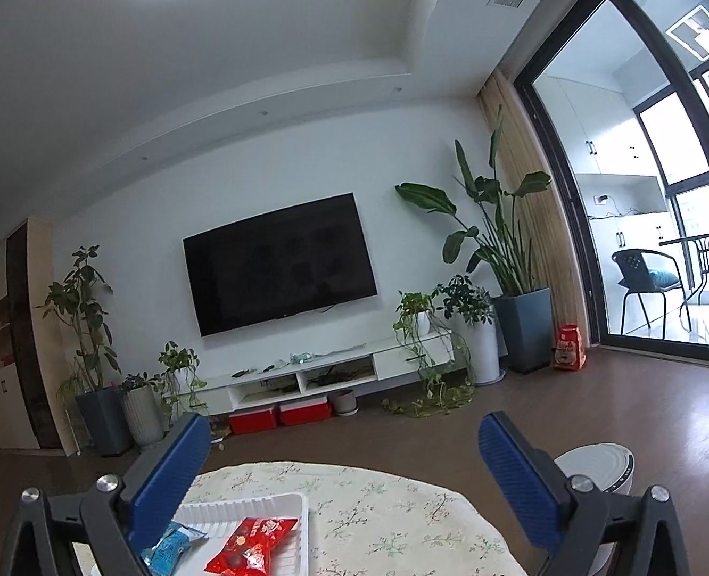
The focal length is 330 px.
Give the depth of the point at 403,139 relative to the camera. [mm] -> Roughly 2516 mm from the viewpoint.
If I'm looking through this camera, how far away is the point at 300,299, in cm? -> I'd say 230.2 cm.
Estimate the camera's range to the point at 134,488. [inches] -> 2.2 in, roughly.
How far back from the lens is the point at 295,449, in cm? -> 167.2 cm, roughly.
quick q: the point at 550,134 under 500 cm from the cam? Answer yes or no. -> Yes
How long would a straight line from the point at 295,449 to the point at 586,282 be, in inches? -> Estimated: 97.9 in.
